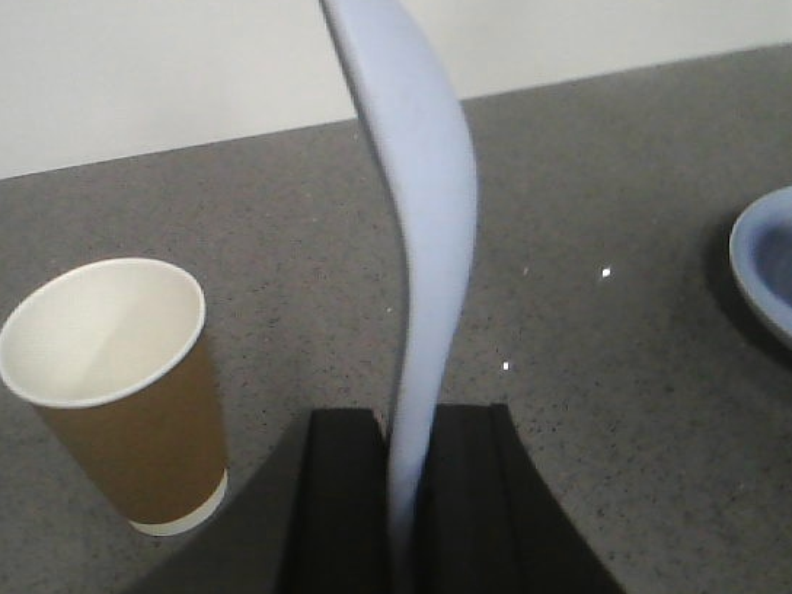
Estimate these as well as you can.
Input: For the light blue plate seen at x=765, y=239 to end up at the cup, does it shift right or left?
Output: left
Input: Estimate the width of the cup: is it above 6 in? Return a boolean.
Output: false
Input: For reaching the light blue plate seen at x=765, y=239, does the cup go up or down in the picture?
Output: up
